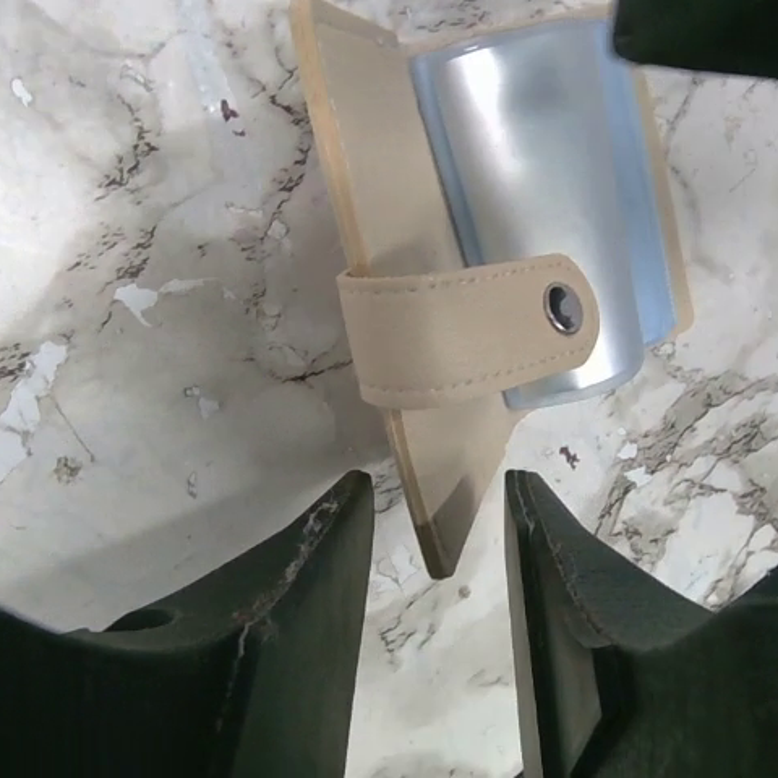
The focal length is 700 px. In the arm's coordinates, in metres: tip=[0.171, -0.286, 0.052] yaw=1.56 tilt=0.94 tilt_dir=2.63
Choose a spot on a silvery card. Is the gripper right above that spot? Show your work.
Silvery card: pixel (529, 162)
Going straight down, the gripper lands at: (442, 486)
Error right in the picture ≈ 0.039 m
Error up in the picture ≈ 0.076 m
Picture right, in the arm's axes = (cos(yaw), sin(yaw)) = (cos(1.56), sin(1.56)) = (0.011, 1.000)
Picture up, in the arm's axes = (-sin(yaw), cos(yaw)) = (-1.000, 0.011)
Move = error right × picture right + error up × picture up = 0.039 × (0.011, 1.000) + 0.076 × (-1.000, 0.011) = (-0.076, 0.040) m
Target = tip + move = (0.171, -0.286) + (-0.076, 0.040) = (0.095, -0.246) m
Length of the move = √((-0.076)² + 0.040²) = 0.086 m
Lined up (within 0.02 m)? 0.086 ≥ 0.02, so no
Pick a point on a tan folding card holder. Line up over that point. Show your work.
Tan folding card holder: pixel (386, 195)
Going straight down, the gripper lands at: (442, 486)
Error right in the picture ≈ -0.014 m
Error up in the picture ≈ 0.058 m
Picture right, in the arm's axes = (cos(yaw), sin(yaw)) = (cos(1.56), sin(1.56)) = (0.011, 1.000)
Picture up, in the arm's axes = (-sin(yaw), cos(yaw)) = (-1.000, 0.011)
Move = error right × picture right + error up × picture up = -0.014 × (0.011, 1.000) + 0.058 × (-1.000, 0.011) = (-0.058, -0.013) m
Target = tip + move = (0.171, -0.286) + (-0.058, -0.013) = (0.113, -0.299) m
Length of the move = √((-0.058)² + (-0.013)²) = 0.059 m
Lined up before the move (within 0.02 m)? 0.059 ≥ 0.02, so no
